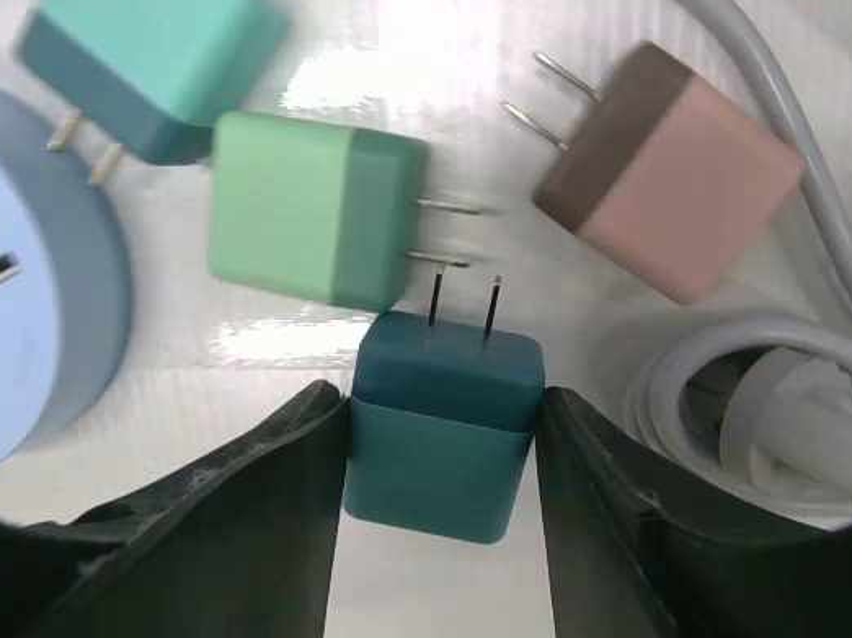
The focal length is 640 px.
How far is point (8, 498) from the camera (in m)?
0.20
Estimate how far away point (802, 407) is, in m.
0.13
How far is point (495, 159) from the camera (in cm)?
16.1
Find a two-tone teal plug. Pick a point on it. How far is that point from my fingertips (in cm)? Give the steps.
Where the fingertips would meet: pixel (442, 401), depth ≈ 14.9 cm
Two-tone teal plug: pixel (448, 392), depth ≈ 13.3 cm
Ahead = object depth - fingertip depth = 13.3 - 14.9 = -1.6 cm
Right of the fingertips ≈ 0.1 cm
Down from the fingertips ≈ -0.4 cm
Total distance = √(ahead² + right² + down²) = √((-1.6)² + 0.1² + (-0.4)²) = 1.7 cm
